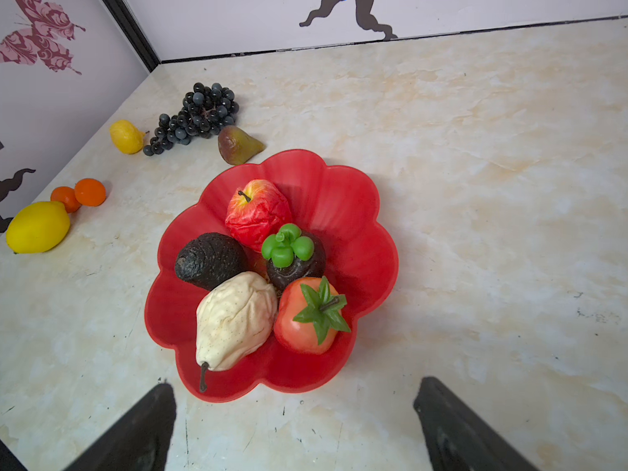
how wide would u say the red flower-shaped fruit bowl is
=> ~24.5 cm.
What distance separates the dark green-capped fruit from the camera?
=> ~25.7 cm.
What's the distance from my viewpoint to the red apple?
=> ~27.9 cm.
